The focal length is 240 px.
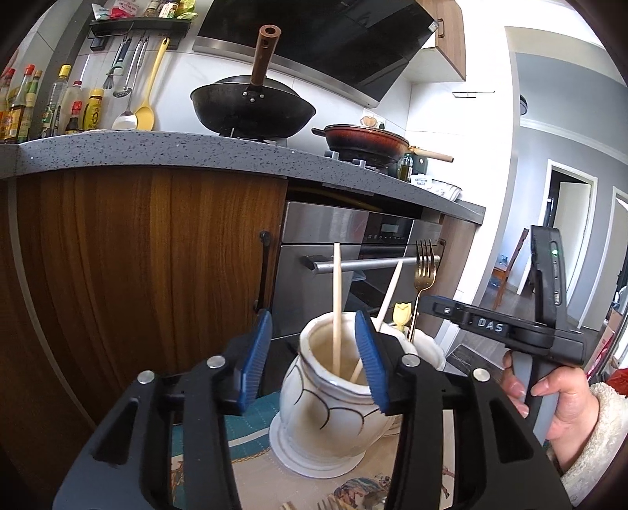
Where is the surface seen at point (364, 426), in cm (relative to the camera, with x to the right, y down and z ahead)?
(3.4, 10.8, 12.4)

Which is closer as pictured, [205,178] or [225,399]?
[225,399]

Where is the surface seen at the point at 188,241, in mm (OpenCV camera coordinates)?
(-181, -23, 323)

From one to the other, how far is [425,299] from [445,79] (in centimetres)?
143.7

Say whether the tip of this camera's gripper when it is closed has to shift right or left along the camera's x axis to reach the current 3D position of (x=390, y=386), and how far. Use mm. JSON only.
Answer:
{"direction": "right", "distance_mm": 28}

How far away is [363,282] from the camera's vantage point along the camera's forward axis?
593mm

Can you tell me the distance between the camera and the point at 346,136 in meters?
0.724

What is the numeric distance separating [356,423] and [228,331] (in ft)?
1.140

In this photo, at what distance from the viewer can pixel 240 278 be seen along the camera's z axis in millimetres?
396

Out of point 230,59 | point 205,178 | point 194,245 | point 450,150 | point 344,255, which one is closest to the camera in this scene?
point 205,178

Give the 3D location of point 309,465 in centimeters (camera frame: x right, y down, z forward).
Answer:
(-0.2, 18.7, 15.8)

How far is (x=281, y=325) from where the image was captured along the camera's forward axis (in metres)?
0.486

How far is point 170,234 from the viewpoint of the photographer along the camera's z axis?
0.304 metres

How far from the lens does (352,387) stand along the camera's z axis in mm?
118

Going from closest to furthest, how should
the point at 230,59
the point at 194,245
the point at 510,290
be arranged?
the point at 194,245
the point at 230,59
the point at 510,290

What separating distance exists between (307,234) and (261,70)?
12.93 inches

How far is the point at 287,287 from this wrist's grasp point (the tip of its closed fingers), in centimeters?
33.2

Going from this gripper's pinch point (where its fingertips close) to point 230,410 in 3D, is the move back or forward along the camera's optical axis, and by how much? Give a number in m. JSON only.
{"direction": "back", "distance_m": 0.063}

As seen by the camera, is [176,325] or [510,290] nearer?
[176,325]

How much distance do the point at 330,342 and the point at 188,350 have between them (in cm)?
33.3

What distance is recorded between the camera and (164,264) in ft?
1.027

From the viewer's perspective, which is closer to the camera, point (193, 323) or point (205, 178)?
point (205, 178)

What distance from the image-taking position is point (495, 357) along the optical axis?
118.8cm

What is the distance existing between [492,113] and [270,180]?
121.3cm

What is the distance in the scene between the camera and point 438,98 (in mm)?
1029

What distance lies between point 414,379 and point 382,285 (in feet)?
1.974

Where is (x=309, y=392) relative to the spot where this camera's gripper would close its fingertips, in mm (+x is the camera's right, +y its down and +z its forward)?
(-1, 50, 4)
